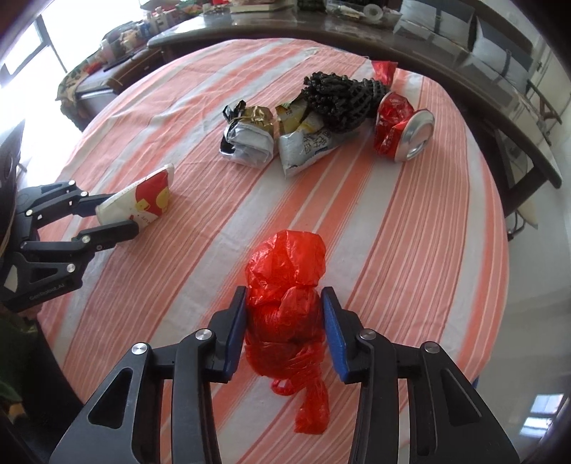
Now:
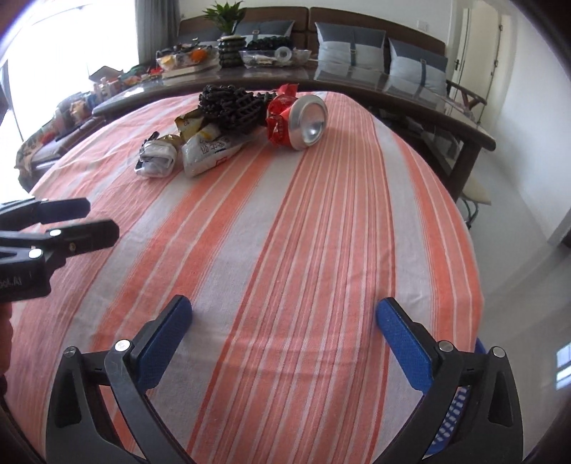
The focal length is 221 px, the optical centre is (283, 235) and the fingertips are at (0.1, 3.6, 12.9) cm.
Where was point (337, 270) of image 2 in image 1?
[406, 315]
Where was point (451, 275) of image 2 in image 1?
[478, 336]
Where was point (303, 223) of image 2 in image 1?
[391, 263]
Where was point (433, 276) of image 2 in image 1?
[467, 334]
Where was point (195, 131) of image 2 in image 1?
[298, 123]
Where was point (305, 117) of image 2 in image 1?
[417, 136]
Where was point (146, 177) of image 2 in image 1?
[234, 161]
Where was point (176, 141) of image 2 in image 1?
[273, 129]
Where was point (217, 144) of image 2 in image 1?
[319, 139]
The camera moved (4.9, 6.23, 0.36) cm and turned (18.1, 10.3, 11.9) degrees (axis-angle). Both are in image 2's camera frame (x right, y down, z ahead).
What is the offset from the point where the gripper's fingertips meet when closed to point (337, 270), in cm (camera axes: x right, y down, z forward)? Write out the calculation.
Match in image 1: (406, 315)
Lens distortion: too large to triangulate
Depth by eye ≈ 12.4 cm
Right of the camera = (x − centre x) × depth ÷ focal length = (337 − 283) × 12.4 ÷ 221 = 3.0 cm
Down from the camera = (y − centre y) × depth ÷ focal length = (270 − 235) × 12.4 ÷ 221 = 2.0 cm
From the fingertips = (right, down, depth) − fingertips = (3.0, 2.0, 12.4) − (0.1, 3.6, 12.9) = (2.9, -1.6, -0.5) cm
Between the fingers? maybe
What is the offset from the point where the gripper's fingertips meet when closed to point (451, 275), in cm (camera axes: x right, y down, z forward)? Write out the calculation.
Match in image 1: (478, 336)
Lens distortion: too large to triangulate
Depth by eye ≈ 11.5 cm
Right of the camera ≈ 11.3 cm
Down from the camera ≈ 2.7 cm
From the fingertips = (right, down, depth) − fingertips = (11.3, 2.7, 11.5) − (0.1, 3.6, 12.9) = (11.2, -0.9, -1.4) cm
Between the fingers? no
